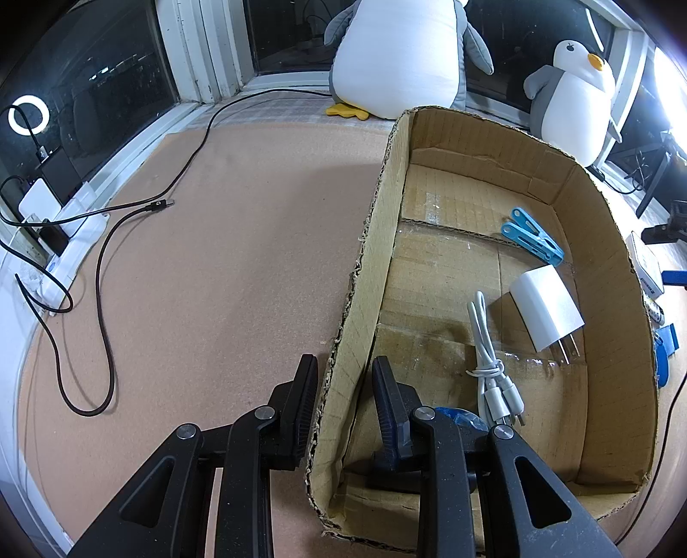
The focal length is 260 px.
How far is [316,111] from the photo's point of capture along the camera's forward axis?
29.9 centimetres

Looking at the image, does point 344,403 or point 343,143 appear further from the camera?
point 343,143

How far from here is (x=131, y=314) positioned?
154mm

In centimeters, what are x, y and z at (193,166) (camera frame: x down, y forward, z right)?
(-14.6, 24.3, -17.6)

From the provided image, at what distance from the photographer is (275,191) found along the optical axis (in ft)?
0.682

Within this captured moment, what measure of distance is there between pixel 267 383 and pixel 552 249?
0.211m

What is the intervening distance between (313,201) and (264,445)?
17.7cm

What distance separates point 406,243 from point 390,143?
67 mm

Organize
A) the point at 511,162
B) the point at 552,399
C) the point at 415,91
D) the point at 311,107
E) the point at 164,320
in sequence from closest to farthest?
the point at 552,399, the point at 164,320, the point at 511,162, the point at 415,91, the point at 311,107

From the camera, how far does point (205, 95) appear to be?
342 mm

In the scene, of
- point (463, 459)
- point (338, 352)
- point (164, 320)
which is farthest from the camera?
point (164, 320)

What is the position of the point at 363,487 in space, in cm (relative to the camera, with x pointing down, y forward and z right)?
(9.1, 9.8, 0.9)

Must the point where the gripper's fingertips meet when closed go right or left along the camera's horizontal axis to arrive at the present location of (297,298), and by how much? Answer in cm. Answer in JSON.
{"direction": "left", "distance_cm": 2.8}

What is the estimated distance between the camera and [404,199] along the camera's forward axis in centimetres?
19.1

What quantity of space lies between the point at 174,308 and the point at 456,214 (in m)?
0.217

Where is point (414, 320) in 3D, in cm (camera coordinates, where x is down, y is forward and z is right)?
(1.6, 14.5, 3.9)

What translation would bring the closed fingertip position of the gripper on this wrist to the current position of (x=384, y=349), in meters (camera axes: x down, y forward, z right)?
(-0.005, 0.006, 0.021)

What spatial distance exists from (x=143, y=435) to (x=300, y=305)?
5.44 inches

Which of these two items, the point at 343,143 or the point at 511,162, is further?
the point at 343,143

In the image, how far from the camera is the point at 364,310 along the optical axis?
11.0cm

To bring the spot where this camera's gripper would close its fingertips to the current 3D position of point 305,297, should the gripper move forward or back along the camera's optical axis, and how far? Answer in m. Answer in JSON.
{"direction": "forward", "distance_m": 0.028}

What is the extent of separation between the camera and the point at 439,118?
176mm

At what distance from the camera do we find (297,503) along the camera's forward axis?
10.0 centimetres

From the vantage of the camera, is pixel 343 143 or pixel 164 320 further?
pixel 343 143

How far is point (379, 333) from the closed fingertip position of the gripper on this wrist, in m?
0.025

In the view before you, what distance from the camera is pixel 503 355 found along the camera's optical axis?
0.430 ft

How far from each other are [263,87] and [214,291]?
0.436 meters
